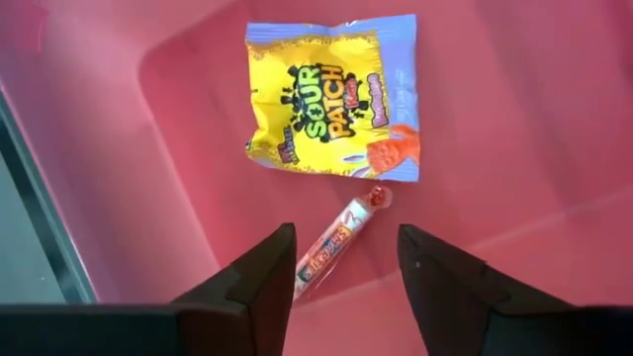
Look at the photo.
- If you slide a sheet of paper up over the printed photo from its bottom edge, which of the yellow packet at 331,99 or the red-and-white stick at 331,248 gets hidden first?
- the red-and-white stick
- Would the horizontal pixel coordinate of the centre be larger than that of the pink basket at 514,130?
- no
